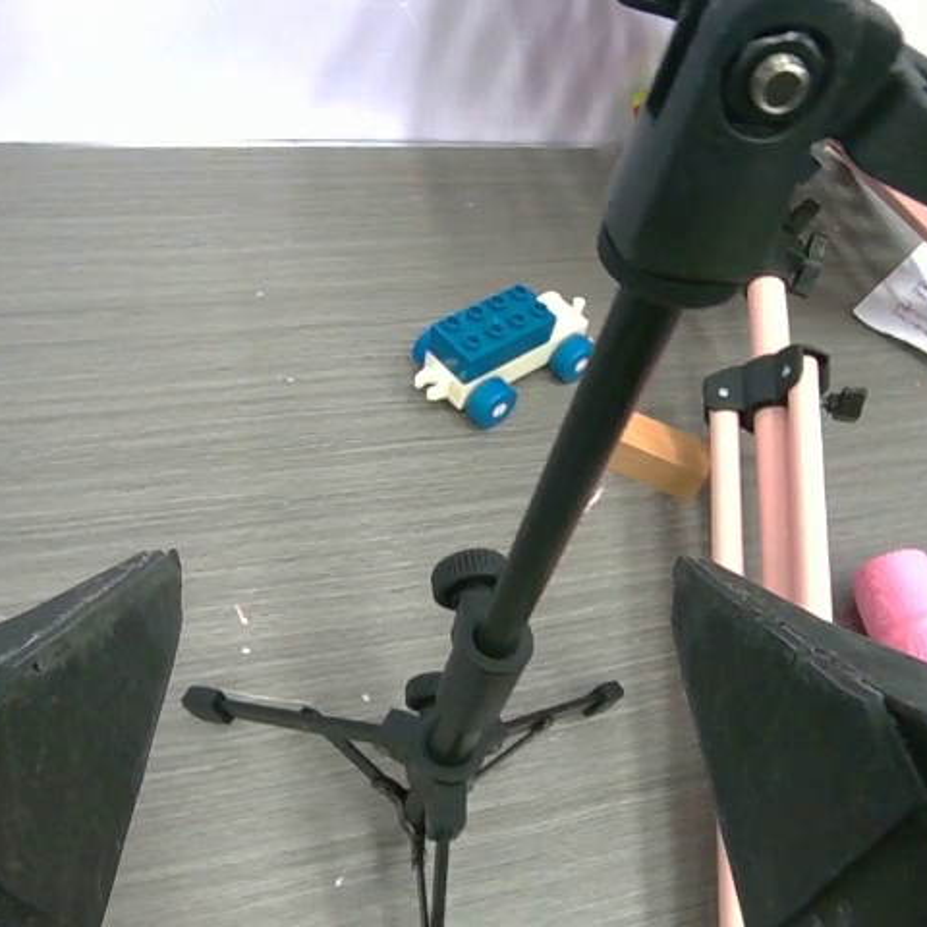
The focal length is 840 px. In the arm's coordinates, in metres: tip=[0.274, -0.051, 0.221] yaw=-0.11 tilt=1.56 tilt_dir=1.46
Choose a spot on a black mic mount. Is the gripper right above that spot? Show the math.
Black mic mount: at (557, 485)
Going straight down, the gripper lands at: (357, 874)
Gap right in the picture ≈ 0.024 m
Gap up in the picture ≈ 0.015 m
Picture right, in the arm's axes = (cos(yaw), sin(yaw)) = (cos(-0.11), sin(-0.11)) = (0.994, -0.110)
Picture up, in the arm's axes = (-sin(yaw), cos(yaw)) = (0.110, 0.994)
Move = gap right × picture right + gap up × picture up = 0.024 × (0.994, -0.110) + 0.015 × (0.110, 0.994) = (0.026, 0.012) m
Target = tip + move = (0.274, -0.051) + (0.026, 0.012) = (0.300, -0.039) m
Length of the move = √(0.026² + 0.012²) = 0.029 m
Lined up (within 0.02 m)? 0.029 ≥ 0.02, so no
